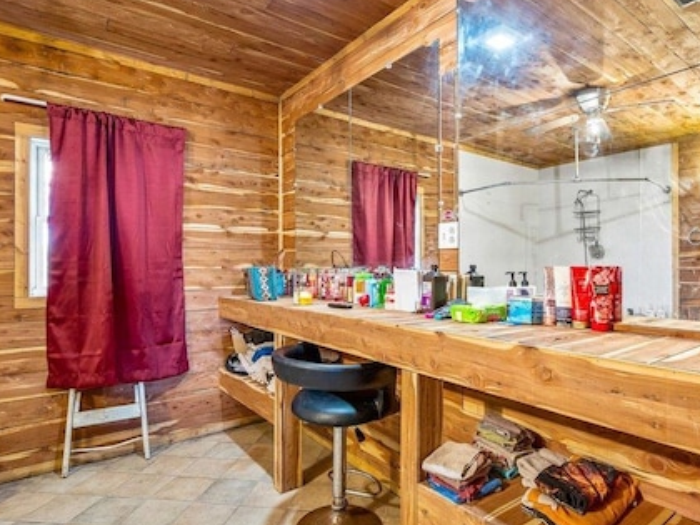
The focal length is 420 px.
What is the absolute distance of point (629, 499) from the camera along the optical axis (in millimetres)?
1034

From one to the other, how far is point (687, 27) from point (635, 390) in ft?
5.46

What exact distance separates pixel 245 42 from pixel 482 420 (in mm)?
2344

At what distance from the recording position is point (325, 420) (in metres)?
1.49

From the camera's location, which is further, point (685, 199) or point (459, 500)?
point (685, 199)

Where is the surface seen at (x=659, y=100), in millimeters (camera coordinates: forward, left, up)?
(1929, -1521, 787)

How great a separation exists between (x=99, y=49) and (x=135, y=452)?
8.05 ft

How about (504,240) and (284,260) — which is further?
(284,260)

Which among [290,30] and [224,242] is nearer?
[290,30]

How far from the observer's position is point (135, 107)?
2755 millimetres

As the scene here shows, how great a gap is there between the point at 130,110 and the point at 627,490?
3113mm

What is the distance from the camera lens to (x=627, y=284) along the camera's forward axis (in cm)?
143

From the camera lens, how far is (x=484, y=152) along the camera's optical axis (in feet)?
6.99

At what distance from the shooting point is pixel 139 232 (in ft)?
8.80

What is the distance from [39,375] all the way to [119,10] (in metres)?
2.01

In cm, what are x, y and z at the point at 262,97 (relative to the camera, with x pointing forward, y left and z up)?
(316, 62, 120)

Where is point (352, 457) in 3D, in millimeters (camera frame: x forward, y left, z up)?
(2362, -30, -1130)

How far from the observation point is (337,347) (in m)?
1.61

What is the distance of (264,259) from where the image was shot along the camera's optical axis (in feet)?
10.4

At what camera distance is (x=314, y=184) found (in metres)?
2.96

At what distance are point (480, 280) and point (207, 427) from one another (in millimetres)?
2220

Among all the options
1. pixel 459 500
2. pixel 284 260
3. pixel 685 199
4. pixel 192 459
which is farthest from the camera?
pixel 284 260

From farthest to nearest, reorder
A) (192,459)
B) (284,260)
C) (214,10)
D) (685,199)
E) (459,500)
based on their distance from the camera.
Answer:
(284,260), (192,459), (214,10), (685,199), (459,500)
